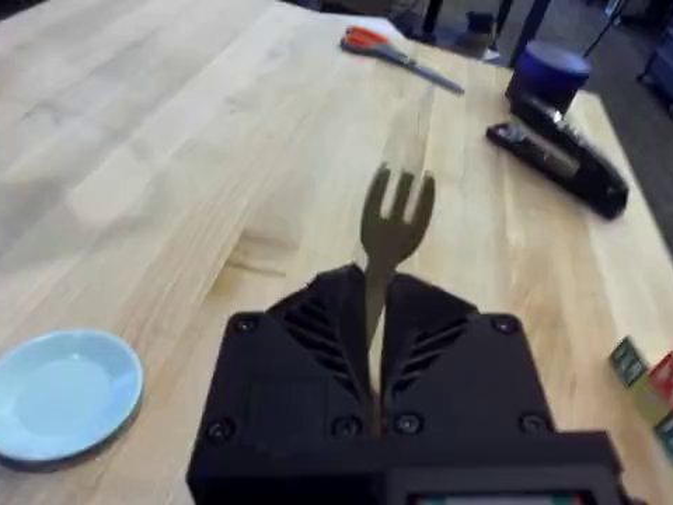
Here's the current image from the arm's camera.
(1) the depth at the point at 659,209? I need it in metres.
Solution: 2.358
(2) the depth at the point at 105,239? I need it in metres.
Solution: 0.386
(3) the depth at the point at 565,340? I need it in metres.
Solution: 0.396
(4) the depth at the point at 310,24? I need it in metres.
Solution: 0.783
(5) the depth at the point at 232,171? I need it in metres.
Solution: 0.475
